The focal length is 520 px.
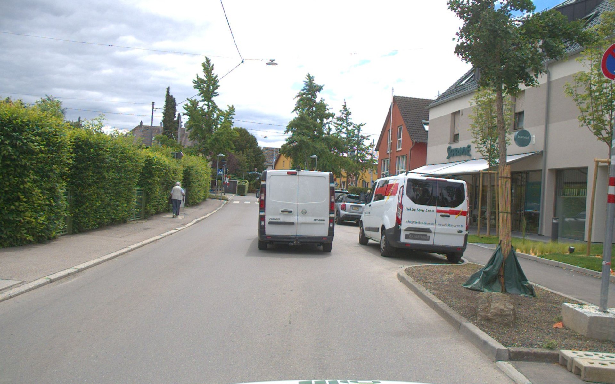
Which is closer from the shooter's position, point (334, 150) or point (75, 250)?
point (75, 250)

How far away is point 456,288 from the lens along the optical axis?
25.4 feet

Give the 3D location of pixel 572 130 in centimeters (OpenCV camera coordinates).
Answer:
(1011, -216, 2015)

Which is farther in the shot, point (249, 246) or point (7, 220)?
point (249, 246)

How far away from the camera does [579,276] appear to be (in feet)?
34.1

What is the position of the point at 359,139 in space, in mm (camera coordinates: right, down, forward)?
(5632, -5726, 62121)

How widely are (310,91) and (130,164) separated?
39.5 meters

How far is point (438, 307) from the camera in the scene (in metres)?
6.73

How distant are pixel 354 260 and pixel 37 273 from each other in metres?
6.11

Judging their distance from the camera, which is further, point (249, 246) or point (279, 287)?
point (249, 246)

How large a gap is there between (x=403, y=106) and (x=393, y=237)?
3588 centimetres

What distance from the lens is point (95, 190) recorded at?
14257mm

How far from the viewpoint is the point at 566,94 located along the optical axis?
67.5 feet

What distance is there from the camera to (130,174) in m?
17.2

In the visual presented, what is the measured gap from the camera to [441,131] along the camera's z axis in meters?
31.8

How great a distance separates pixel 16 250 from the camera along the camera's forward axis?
10182mm

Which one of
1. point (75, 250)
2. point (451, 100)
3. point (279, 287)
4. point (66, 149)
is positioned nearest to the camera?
point (279, 287)

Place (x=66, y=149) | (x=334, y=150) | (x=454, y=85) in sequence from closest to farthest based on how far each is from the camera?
1. (x=66, y=149)
2. (x=454, y=85)
3. (x=334, y=150)

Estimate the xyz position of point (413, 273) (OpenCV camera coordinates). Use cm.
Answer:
(178, 142, 909)

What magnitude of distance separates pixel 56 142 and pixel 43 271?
3.62 m

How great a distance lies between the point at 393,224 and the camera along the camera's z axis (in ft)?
40.5

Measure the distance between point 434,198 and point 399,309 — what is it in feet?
18.9

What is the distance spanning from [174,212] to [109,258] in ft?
39.6
